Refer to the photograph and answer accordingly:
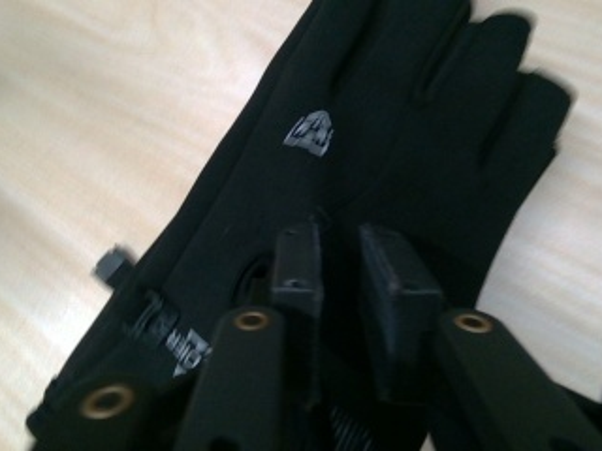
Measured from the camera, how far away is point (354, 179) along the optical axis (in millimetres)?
122

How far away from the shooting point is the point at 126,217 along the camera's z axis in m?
0.166

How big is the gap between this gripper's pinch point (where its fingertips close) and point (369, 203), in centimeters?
1.8

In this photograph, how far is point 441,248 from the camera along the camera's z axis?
0.109m

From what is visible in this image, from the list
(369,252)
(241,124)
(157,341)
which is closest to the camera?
(369,252)

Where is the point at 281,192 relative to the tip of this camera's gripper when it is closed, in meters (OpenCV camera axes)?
(-0.014, -0.016, 0.011)

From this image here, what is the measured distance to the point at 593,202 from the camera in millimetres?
138

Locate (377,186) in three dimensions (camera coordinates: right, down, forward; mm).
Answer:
(22, -11, 119)

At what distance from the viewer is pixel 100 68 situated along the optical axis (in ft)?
0.632

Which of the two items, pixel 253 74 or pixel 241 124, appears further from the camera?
pixel 253 74

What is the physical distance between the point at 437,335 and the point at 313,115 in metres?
0.085

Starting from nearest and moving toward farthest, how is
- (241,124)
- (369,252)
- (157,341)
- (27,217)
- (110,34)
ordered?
1. (369,252)
2. (157,341)
3. (241,124)
4. (27,217)
5. (110,34)

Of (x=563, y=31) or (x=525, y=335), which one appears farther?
(x=563, y=31)

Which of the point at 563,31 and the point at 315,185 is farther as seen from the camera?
the point at 563,31

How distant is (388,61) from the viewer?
13.6cm

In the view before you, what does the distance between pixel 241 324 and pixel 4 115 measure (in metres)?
0.196

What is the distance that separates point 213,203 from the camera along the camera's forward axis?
13.2 cm

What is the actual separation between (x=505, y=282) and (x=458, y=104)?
0.197 ft

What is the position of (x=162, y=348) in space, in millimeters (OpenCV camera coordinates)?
(-38, 34, 112)

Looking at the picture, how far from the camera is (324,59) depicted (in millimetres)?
137

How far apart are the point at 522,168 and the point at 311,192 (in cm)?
6.0

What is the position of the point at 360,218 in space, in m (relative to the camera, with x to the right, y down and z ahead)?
(0.017, -0.002, 0.117)

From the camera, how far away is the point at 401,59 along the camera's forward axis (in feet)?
0.442

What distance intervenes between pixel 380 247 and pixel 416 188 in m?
0.035

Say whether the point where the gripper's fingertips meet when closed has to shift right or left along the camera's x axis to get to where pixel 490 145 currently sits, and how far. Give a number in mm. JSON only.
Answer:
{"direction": "right", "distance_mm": 47}

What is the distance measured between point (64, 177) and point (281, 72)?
0.347 feet

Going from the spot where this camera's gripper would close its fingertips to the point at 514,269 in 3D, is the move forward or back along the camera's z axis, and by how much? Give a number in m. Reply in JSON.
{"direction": "forward", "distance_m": 0.023}
